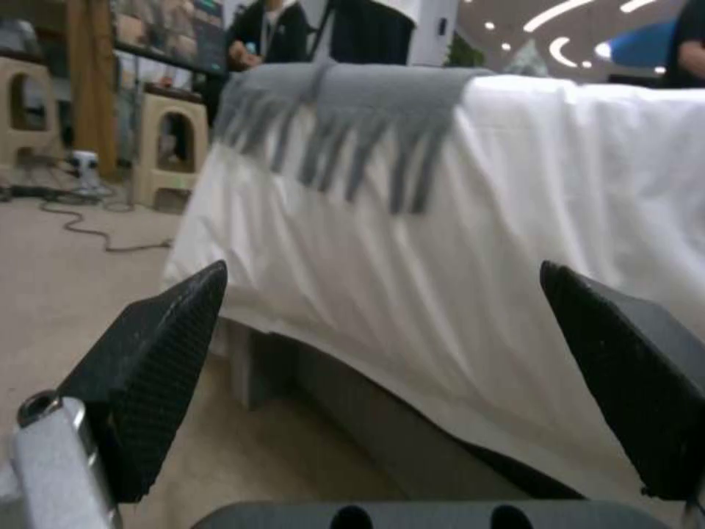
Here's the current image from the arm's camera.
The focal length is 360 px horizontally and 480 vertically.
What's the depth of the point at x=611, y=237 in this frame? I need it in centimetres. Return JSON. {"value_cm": 25.9}
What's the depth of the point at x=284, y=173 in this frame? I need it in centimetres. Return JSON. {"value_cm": 45.8}
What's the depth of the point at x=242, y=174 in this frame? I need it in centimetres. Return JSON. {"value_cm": 50.9}
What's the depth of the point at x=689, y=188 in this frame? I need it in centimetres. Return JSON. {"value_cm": 23.6}
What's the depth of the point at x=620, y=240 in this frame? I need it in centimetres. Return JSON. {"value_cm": 25.5}
